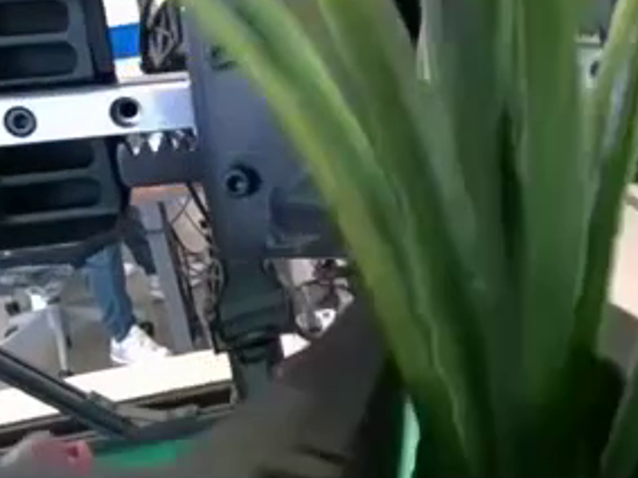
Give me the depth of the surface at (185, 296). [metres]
2.197 m from the camera.
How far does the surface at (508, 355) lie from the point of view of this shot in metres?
0.082 m or so.
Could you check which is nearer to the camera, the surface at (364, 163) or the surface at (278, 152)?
That's the surface at (364, 163).
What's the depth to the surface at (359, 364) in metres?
I'd estimate 0.077 m.
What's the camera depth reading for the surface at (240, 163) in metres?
Roughly 0.156 m from the viewpoint.
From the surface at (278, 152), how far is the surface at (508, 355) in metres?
0.084 m or so.
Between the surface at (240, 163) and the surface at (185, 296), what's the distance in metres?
My estimate is 2.082 m.
